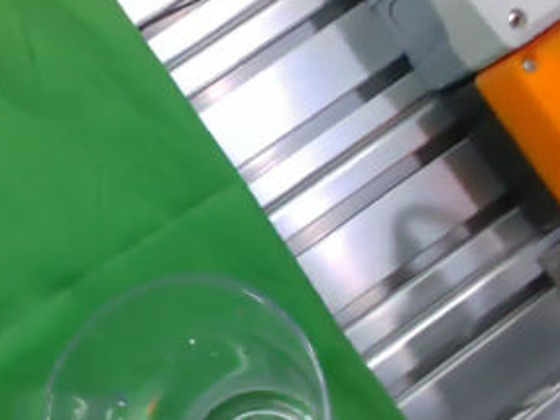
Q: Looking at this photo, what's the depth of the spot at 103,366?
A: It's 35.8 cm away.
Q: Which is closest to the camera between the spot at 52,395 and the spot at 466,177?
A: That would be the spot at 52,395.
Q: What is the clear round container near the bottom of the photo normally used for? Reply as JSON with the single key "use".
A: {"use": "holding food or drink"}
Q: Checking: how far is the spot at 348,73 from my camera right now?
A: It's roughly 41.9 cm from the lens.
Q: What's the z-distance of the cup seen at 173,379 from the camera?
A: It's 35.0 cm away.
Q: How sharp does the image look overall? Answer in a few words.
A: Slightly soft and blurry
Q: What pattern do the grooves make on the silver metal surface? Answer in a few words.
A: Parallel straight stripes
